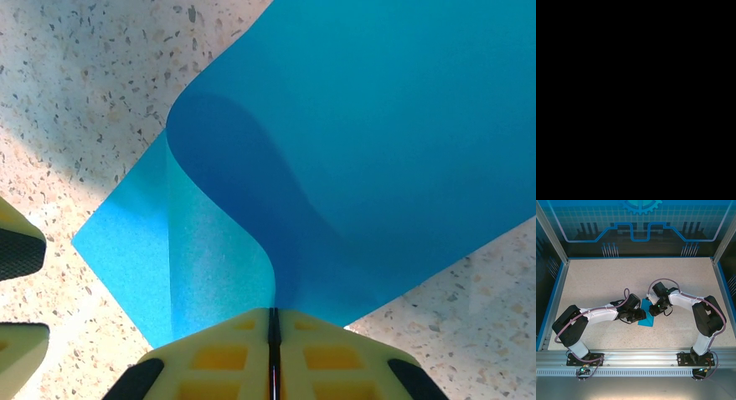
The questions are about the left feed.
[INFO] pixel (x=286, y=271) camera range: 0.115 meters
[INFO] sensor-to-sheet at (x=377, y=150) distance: 0.098 meters
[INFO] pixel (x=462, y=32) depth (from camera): 0.085 meters
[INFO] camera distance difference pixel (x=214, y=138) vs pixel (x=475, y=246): 0.021 meters
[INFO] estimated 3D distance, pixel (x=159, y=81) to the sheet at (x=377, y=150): 0.080 meters
